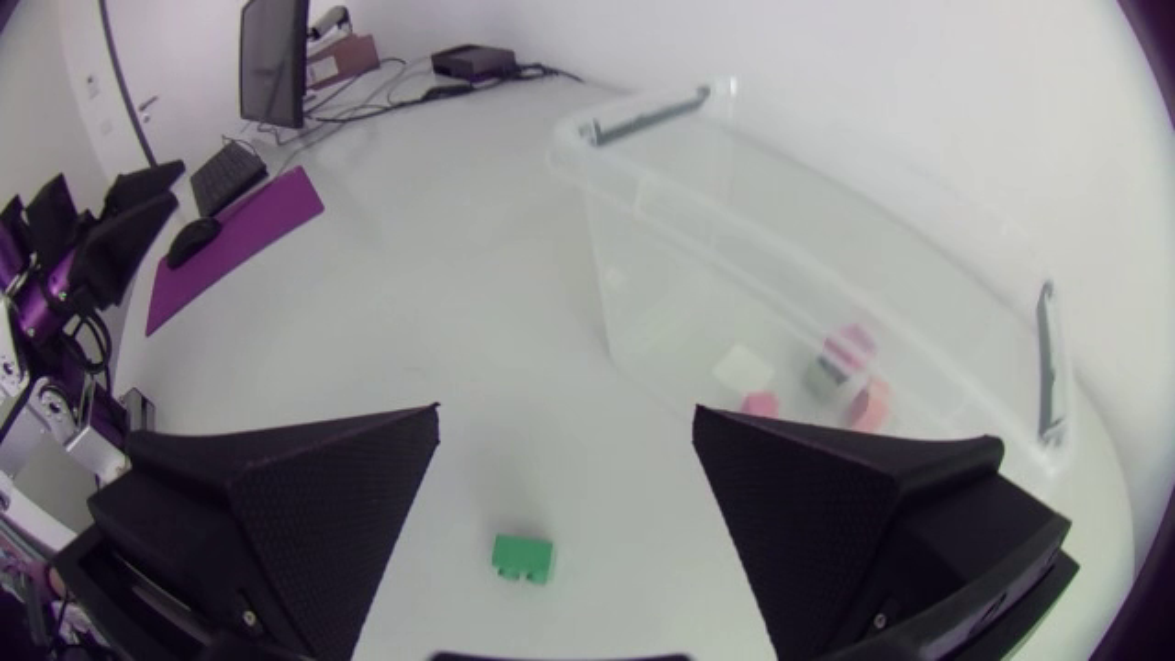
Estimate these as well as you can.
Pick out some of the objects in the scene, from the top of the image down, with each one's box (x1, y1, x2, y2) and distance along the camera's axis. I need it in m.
black monitor: [239, 0, 308, 129]; 0.622 m
purple mouse pad: [145, 167, 325, 336]; 0.546 m
pink block: [824, 323, 876, 373]; 0.124 m
pink block: [846, 378, 890, 433]; 0.142 m
green block: [492, 534, 553, 584]; 0.199 m

